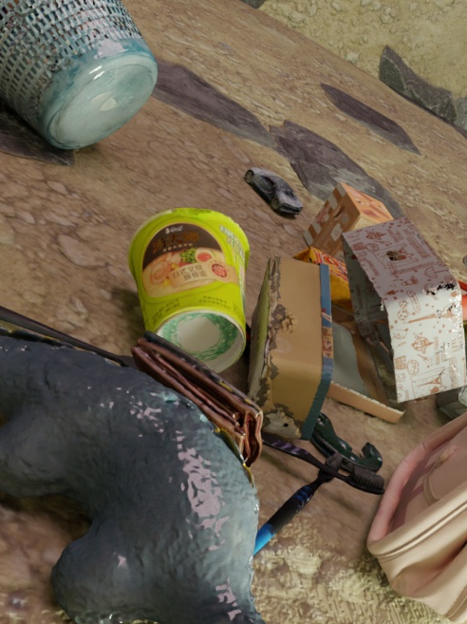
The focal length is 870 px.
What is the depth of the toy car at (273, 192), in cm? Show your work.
Edge pixels: (252, 167), (297, 215)
Real span across the view ~ 9.3 cm
Span in pixels = sqrt((297 - 252)**2 + (215 - 167)**2) = 66 px
Depth = focal length * real span / span in pixels = 870 * 9.3 / 66 = 122.6 cm
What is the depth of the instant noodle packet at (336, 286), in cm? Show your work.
Edge pixels: (302, 250), (358, 320)
Real span across the view ~ 11.0 cm
Span in pixels = sqrt((358 - 302)**2 + (320 - 250)**2) = 90 px
Depth = focal length * real span / span in pixels = 870 * 11.0 / 90 = 106.3 cm
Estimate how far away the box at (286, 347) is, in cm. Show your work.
Edge pixels: (296, 259), (287, 438)
Real span across the view ~ 15.9 cm
Span in pixels = sqrt((296 - 287)**2 + (438 - 259)**2) = 179 px
Depth = focal length * real span / span in pixels = 870 * 15.9 / 179 = 77.3 cm
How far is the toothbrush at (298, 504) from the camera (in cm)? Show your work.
Edge pixels: (342, 457), (254, 546)
Real span across the view ~ 9.6 cm
Span in pixels = sqrt((342 - 254)**2 + (546 - 457)**2) = 125 px
Depth = focal length * real span / span in pixels = 870 * 9.6 / 125 = 66.8 cm
